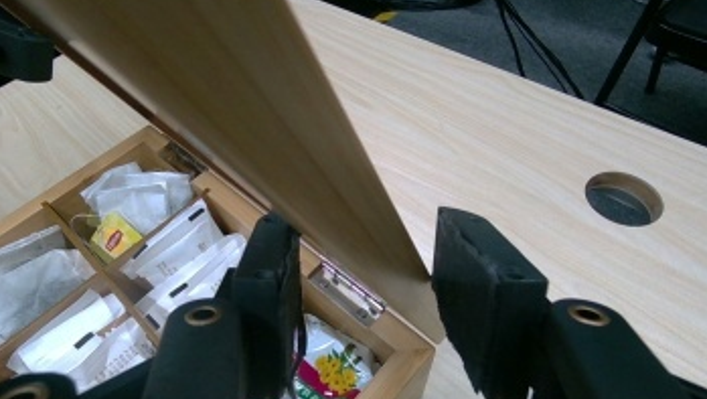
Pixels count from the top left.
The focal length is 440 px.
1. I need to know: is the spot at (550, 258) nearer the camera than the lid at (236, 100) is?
Nope
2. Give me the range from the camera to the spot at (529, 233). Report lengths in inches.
12.1 in
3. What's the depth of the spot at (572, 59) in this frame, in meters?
1.442 m
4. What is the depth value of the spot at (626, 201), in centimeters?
32.8 cm
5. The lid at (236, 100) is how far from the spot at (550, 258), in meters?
0.288 m
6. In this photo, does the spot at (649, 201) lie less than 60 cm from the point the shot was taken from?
Yep
